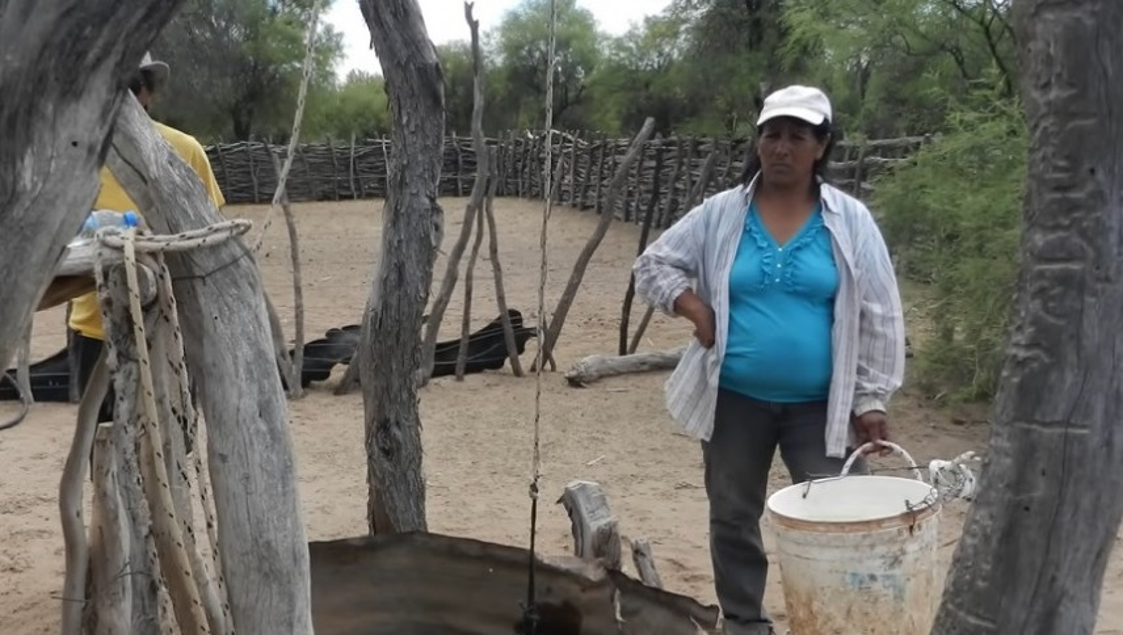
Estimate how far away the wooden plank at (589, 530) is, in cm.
365.4
